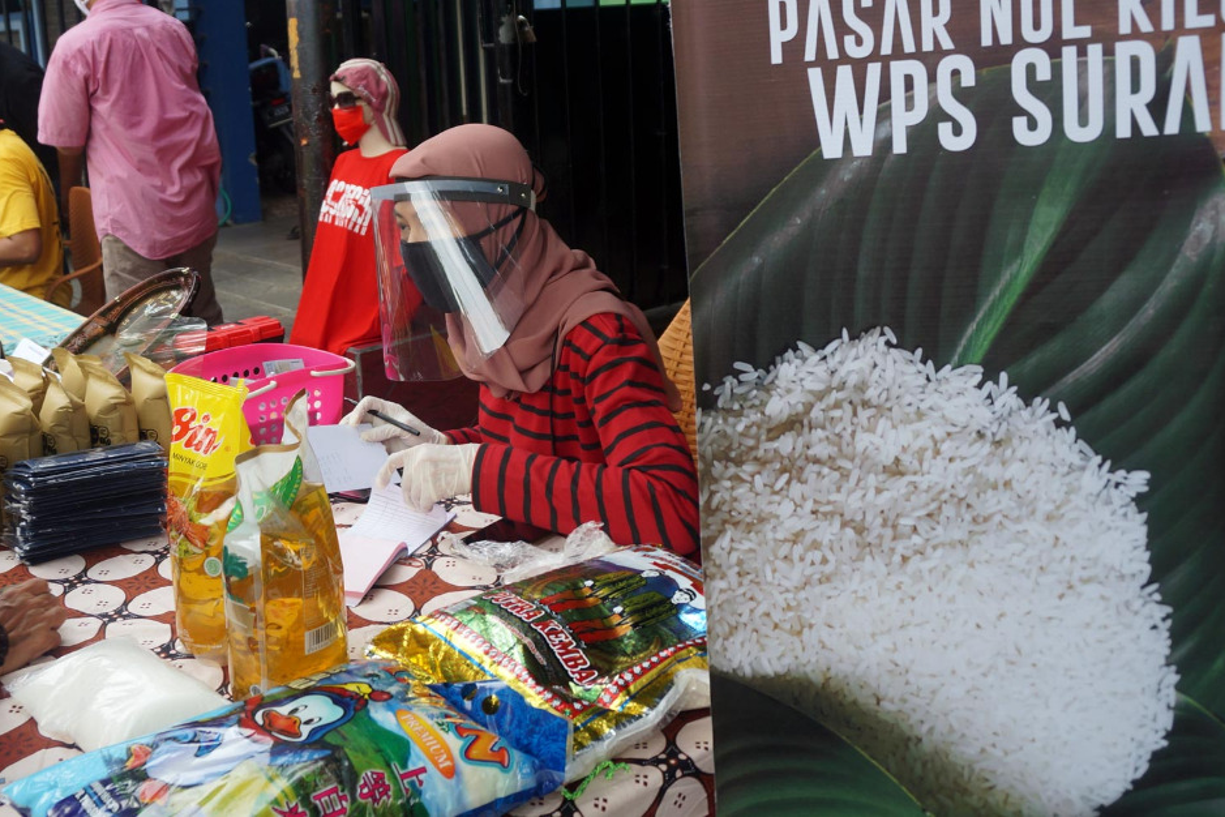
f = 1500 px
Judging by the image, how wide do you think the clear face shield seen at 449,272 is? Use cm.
28.5 centimetres wide.

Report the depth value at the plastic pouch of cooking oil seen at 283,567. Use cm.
152.1 centimetres from the camera.

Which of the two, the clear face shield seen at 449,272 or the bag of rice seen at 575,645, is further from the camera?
That's the clear face shield.

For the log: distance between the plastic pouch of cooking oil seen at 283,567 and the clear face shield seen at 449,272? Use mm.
I'd say 648 millimetres.

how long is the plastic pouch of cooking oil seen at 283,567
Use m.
Around 0.293 metres, longest side.

